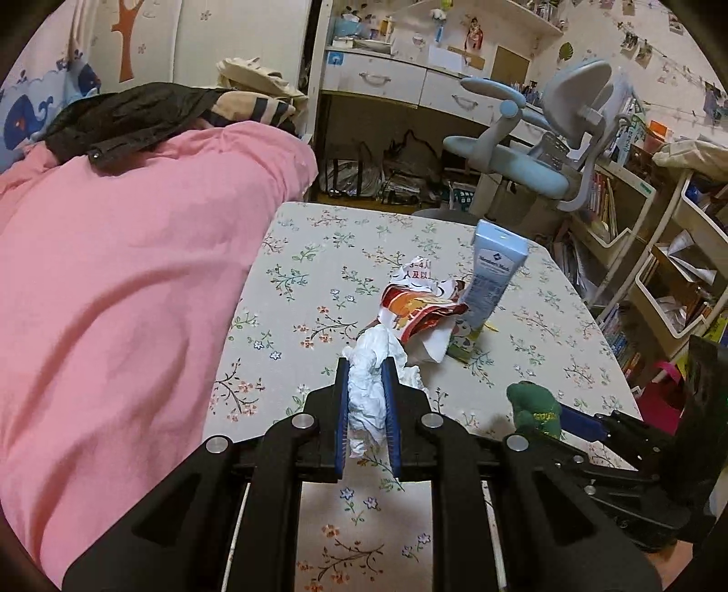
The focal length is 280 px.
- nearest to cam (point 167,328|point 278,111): point 167,328
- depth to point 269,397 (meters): 0.20
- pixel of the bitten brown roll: bitten brown roll not visible
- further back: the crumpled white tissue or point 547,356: point 547,356
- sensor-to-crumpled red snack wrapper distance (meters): 0.21
